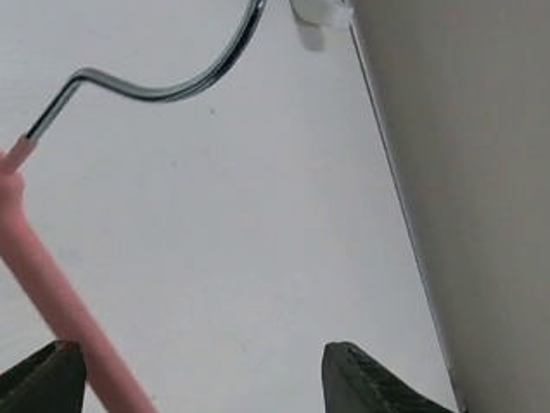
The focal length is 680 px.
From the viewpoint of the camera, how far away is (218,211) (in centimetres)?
36.1

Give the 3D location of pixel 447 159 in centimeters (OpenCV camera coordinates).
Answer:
(13.5, -3.6, 55.3)

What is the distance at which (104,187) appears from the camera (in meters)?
0.306

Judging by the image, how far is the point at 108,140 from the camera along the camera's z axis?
31.5 cm

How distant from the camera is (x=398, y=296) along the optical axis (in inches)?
19.05

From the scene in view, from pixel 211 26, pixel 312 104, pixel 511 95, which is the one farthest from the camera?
pixel 511 95

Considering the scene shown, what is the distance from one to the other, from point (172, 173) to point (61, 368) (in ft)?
0.727

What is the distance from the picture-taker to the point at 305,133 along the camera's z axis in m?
0.441

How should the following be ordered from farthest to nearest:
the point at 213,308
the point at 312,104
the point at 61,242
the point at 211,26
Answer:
1. the point at 312,104
2. the point at 211,26
3. the point at 213,308
4. the point at 61,242

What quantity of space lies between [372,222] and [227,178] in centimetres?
14.4

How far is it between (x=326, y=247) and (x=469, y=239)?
174 millimetres

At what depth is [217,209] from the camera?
1.182 ft

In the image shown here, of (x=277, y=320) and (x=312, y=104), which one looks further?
(x=312, y=104)

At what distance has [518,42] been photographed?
0.510 m

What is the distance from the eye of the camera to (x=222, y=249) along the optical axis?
1.170ft

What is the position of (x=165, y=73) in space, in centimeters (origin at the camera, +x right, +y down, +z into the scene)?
(-5.7, -6.8, 35.5)

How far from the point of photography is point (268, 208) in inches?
15.55

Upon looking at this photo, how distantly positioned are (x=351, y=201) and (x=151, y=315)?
0.650 ft

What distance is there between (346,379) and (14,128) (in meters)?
0.208

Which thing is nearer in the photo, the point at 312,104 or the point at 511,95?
the point at 312,104

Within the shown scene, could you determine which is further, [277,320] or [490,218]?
[490,218]

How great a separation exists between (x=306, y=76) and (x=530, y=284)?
0.239m

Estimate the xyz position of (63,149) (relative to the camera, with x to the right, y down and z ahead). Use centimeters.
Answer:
(-9.3, -2.5, 29.3)
